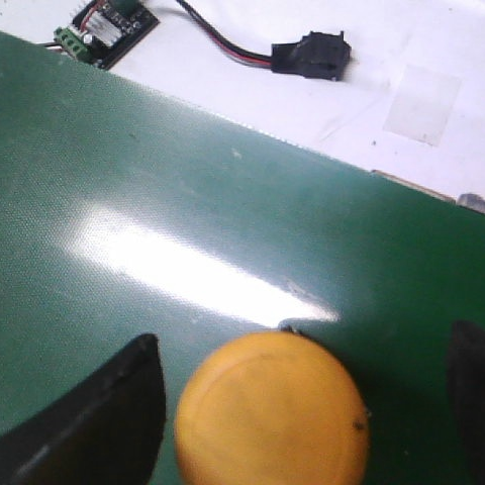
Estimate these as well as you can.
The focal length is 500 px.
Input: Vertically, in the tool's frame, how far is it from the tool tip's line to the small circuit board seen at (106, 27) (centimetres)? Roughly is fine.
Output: Up 8 centimeters
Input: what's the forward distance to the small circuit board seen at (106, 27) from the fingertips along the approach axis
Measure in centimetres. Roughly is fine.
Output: Approx. 20 centimeters
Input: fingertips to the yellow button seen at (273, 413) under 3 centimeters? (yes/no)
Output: Yes
